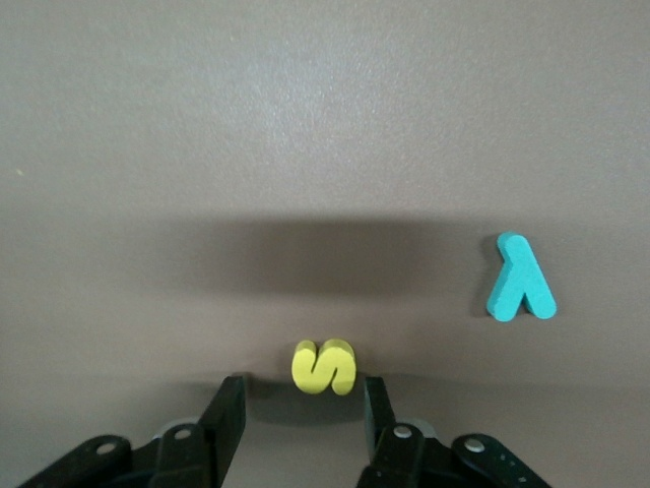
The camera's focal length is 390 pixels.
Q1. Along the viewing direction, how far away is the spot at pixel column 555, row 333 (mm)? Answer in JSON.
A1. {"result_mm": 153}

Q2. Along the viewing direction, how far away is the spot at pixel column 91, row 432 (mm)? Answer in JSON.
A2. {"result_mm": 161}

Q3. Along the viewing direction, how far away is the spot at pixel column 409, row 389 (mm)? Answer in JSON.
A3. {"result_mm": 157}

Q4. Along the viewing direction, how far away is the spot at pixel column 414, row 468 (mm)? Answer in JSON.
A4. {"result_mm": 93}

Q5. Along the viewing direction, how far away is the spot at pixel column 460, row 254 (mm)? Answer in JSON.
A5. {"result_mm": 148}

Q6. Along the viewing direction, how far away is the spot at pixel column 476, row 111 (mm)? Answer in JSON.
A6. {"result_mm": 139}

